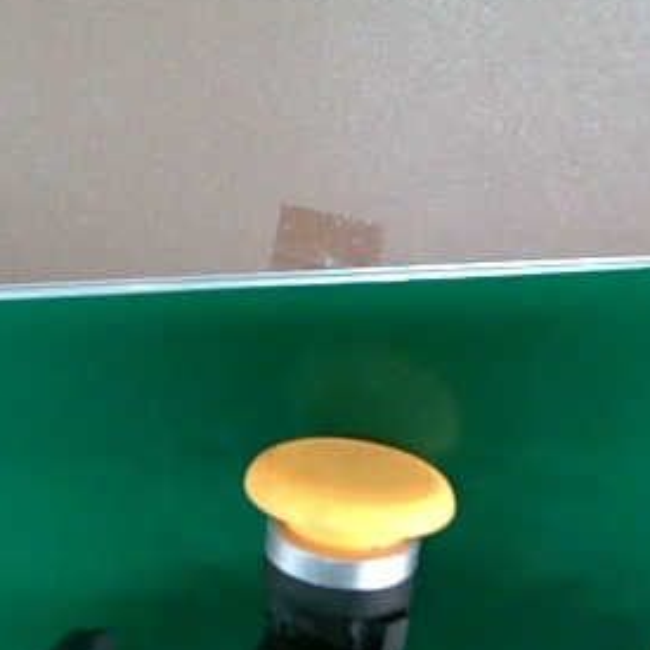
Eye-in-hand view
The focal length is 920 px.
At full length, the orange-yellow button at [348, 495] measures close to 38 mm.
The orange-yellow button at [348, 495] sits 166 mm from the camera.
